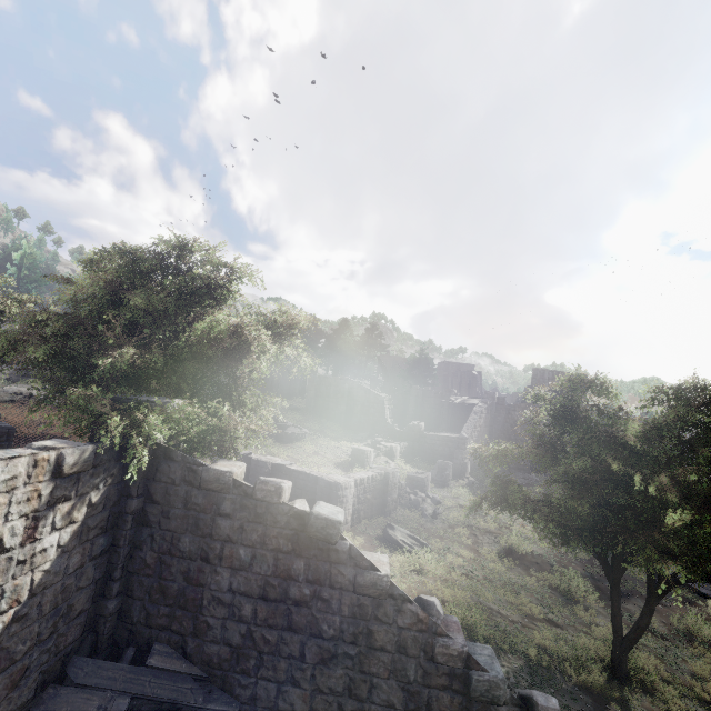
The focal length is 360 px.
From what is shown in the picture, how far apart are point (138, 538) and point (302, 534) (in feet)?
11.7

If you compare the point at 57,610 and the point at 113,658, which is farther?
the point at 113,658

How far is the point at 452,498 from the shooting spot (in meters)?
24.4

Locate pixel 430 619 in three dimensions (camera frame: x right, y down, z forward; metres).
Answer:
(1.48, 5.21, 7.02)

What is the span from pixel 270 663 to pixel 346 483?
10061mm

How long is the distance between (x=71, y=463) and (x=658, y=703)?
55.5 feet

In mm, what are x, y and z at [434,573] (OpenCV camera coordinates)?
(3399, 9340, 15211)

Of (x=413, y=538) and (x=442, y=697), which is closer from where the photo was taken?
(x=442, y=697)

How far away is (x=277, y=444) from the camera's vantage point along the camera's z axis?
26719 mm

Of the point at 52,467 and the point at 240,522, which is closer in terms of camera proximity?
the point at 52,467

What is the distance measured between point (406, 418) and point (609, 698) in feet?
123

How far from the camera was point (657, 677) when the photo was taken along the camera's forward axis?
11.5 metres

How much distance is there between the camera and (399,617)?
7.05 metres

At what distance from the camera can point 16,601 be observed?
18.0 feet

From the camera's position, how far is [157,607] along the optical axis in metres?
7.36

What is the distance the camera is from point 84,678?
21.3 ft

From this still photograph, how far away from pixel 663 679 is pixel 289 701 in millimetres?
13141

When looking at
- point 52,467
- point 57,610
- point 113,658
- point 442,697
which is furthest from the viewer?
point 113,658

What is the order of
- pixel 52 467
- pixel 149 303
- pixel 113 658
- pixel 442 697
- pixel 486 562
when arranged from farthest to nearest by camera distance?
pixel 486 562 > pixel 149 303 > pixel 113 658 > pixel 442 697 > pixel 52 467

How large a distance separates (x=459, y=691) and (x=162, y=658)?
19.2ft

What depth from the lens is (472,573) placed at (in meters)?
16.2

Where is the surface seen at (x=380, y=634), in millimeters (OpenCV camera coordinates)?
(494, 5517, 7020)

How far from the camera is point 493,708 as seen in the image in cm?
677
